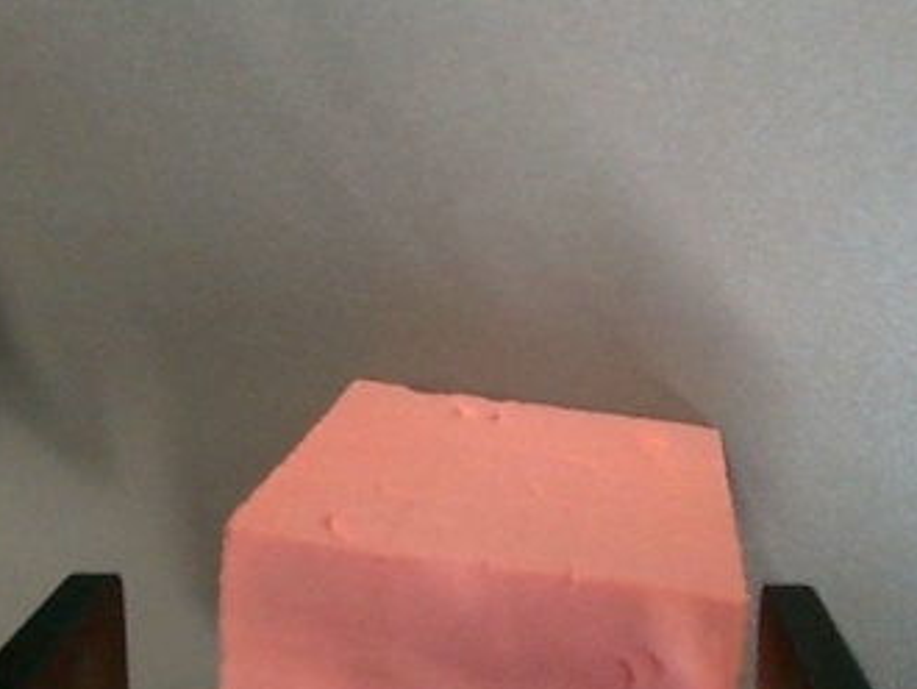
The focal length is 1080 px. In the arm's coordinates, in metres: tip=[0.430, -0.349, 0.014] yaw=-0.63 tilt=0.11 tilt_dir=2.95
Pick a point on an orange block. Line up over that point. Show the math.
Orange block: pixel (479, 637)
Where the gripper would land: (444, 638)
Gap right in the picture ≈ 0.011 m
Gap up in the picture ≈ 0.020 m
Picture right, in the arm's axes = (cos(yaw), sin(yaw)) = (cos(-0.63), sin(-0.63)) = (0.808, -0.589)
Picture up, in the arm's axes = (-sin(yaw), cos(yaw)) = (0.589, 0.808)
Move = gap right × picture right + gap up × picture up = 0.011 × (0.808, -0.589) + 0.020 × (0.589, 0.808) = (0.021, 0.010) m
Target = tip + move = (0.430, -0.349) + (0.021, 0.010) = (0.451, -0.339) m
Length of the move = √(0.021² + 0.010²) = 0.023 m
Already lined up (within 0.02 m)? 0.023 ≥ 0.02, so no
